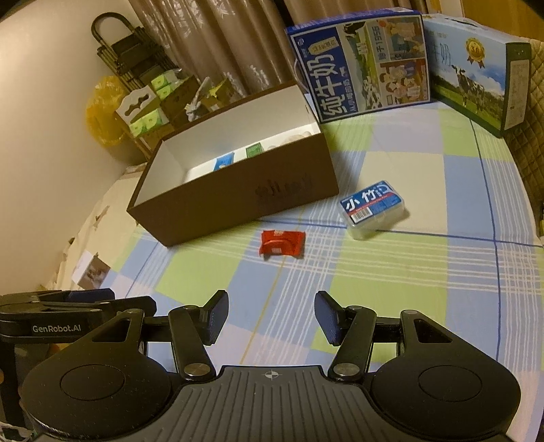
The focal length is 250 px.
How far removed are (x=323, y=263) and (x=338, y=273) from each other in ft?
0.089

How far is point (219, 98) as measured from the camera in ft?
3.681

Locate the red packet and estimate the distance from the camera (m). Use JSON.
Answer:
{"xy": [282, 242], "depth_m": 0.358}

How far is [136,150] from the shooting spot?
1.674 metres

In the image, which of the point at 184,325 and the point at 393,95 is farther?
the point at 393,95

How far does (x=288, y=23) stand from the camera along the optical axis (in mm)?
1148

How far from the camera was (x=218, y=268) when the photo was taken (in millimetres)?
400

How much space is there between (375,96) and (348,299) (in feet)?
1.436

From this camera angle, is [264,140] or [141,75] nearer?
[264,140]

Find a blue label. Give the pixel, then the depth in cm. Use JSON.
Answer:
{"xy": [373, 208], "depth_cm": 31.9}

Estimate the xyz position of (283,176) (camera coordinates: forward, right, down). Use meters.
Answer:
(0.360, 0.017, -0.085)

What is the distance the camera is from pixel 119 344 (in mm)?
61

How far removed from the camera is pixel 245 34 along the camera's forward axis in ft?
4.203

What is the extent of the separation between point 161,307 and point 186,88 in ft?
4.391

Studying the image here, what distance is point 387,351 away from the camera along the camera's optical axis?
22.0 cm

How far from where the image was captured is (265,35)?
121.7 centimetres

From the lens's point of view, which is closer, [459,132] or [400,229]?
[400,229]

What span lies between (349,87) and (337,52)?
0.083 meters

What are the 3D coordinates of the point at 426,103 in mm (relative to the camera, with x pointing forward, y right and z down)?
(455, 362, -307)
